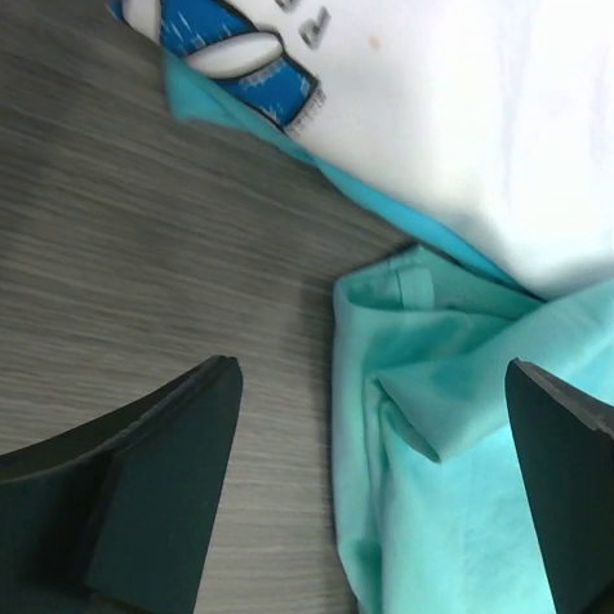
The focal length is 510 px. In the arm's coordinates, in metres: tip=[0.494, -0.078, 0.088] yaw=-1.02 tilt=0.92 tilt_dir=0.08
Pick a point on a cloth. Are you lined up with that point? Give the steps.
Cloth: at (436, 530)
Where the gripper would land, going straight down: (290, 339)
Offset right in the image: about 0.051 m
Offset up in the image: about -0.081 m
Image right, in the arm's axes = (cos(yaw), sin(yaw)) = (cos(-1.02), sin(-1.02)) = (0.523, -0.852)
Image up, in the arm's axes = (-sin(yaw), cos(yaw)) = (0.852, 0.523)
Move = offset right * image right + offset up * image up = 0.051 * (0.523, -0.852) + (-0.081) * (0.852, 0.523) = (-0.042, -0.086) m
Target = tip + move = (0.494, -0.078) + (-0.042, -0.086) = (0.452, -0.164) m
Distance to move = sqrt((-0.042)^2 + (-0.086)^2) = 0.096 m
Lined up (within 0.02 m)? 0.096 >= 0.02, so no
